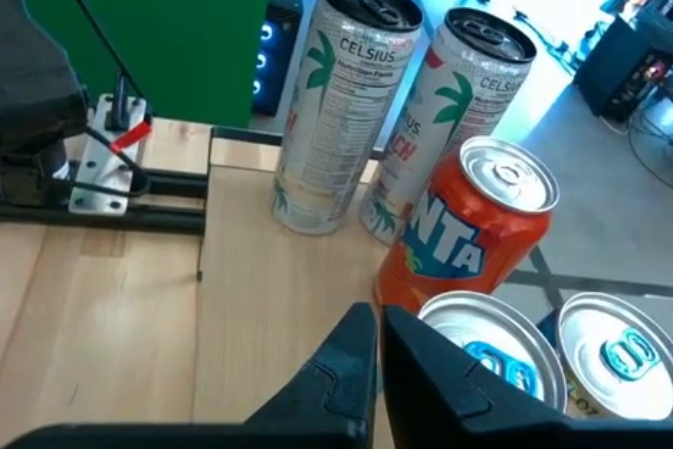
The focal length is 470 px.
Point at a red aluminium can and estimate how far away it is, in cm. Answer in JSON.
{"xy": [478, 223], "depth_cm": 22.0}
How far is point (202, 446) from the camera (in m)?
0.034
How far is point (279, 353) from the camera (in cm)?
27.0
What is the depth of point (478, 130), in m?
0.267
